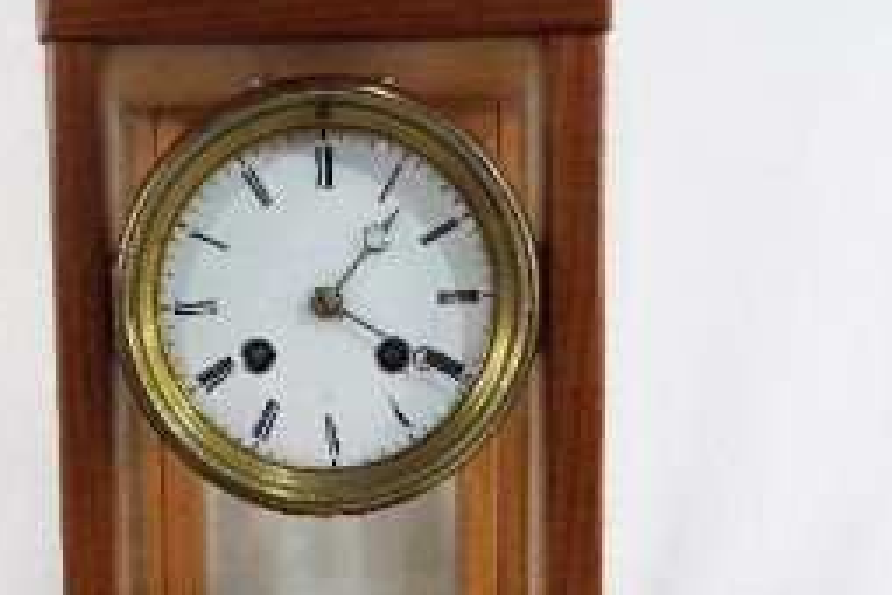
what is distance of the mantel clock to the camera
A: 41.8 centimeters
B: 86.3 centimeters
B
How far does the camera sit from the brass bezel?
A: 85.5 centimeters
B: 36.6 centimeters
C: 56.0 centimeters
A
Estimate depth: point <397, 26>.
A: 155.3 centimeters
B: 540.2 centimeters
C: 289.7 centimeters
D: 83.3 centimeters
D
